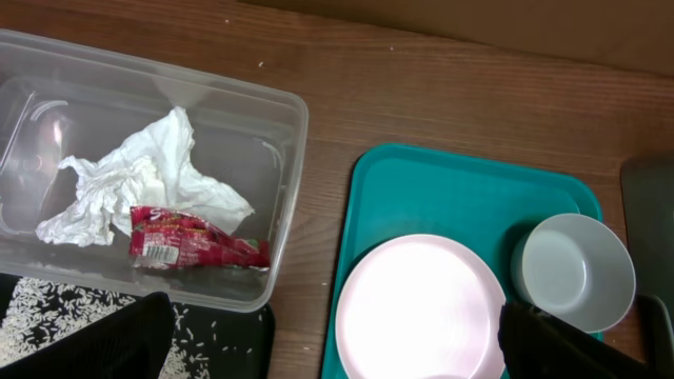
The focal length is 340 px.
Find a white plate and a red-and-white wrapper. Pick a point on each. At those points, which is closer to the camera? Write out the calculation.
White plate: pixel (422, 298), depth: about 37.2 cm
Red-and-white wrapper: pixel (179, 241), depth: about 32.8 cm
Depths: 32.8 < 37.2
Closer to the camera: red-and-white wrapper
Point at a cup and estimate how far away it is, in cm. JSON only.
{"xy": [572, 268], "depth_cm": 39.4}
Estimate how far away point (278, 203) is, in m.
0.372
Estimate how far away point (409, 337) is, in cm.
36.3
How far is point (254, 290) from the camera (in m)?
0.340
